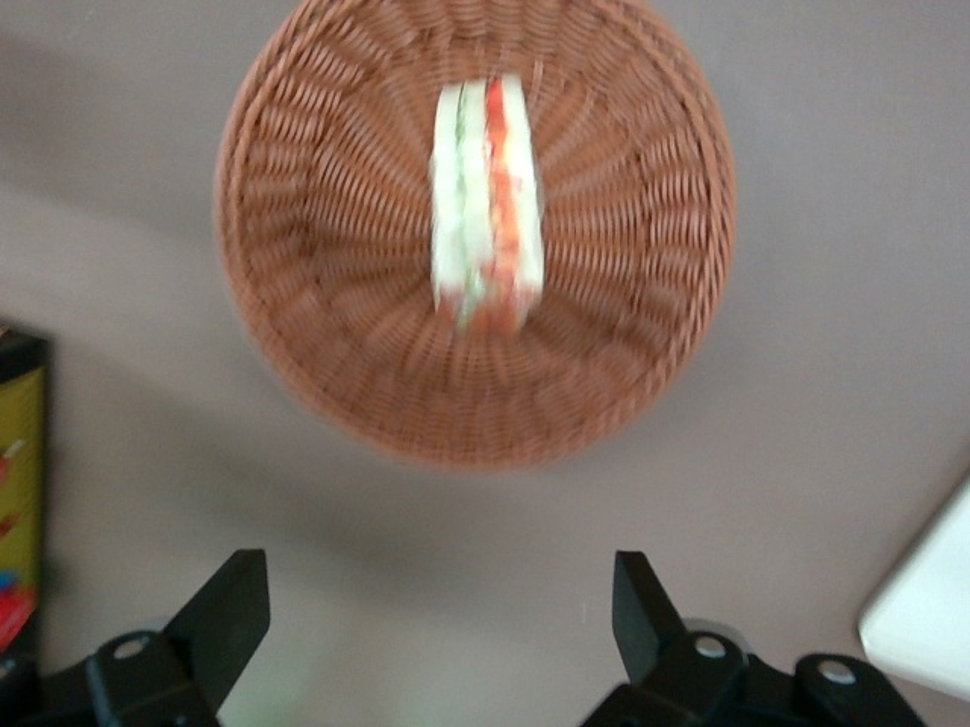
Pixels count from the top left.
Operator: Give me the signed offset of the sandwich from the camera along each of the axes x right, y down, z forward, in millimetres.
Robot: [-2, -78, 277]
